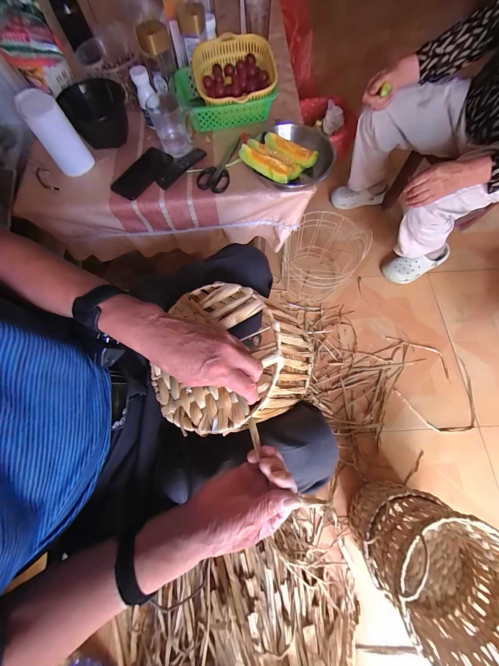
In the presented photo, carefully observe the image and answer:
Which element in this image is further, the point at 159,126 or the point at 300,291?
the point at 300,291

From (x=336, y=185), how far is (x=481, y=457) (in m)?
1.178

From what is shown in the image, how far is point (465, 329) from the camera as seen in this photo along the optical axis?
878 millimetres

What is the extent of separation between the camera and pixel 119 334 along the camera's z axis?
278mm

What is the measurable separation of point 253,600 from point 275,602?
0.060m

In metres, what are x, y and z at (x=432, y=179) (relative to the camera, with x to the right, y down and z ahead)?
(0.448, -0.375, 0.572)

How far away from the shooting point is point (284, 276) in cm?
96.7

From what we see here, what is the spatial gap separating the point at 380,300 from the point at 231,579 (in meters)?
1.037

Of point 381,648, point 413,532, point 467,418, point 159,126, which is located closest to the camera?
point 413,532

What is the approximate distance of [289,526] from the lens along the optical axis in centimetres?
70.1

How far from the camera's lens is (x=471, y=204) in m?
0.633

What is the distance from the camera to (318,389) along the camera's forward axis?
828 mm

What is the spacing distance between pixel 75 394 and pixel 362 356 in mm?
856

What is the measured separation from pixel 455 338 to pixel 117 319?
110.0cm

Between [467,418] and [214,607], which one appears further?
[467,418]

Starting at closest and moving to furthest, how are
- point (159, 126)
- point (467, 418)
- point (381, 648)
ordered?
point (159, 126), point (381, 648), point (467, 418)

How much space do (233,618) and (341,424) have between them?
1.906 ft

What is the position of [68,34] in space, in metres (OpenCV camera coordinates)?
(-0.499, -0.821, 0.645)

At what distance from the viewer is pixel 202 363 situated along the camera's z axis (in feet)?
0.869

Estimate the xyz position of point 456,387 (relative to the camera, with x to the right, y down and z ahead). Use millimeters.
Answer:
(721, 189, 817)

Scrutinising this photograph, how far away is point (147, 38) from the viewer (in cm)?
53.2

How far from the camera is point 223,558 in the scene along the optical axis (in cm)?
67.1

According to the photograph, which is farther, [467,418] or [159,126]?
[467,418]
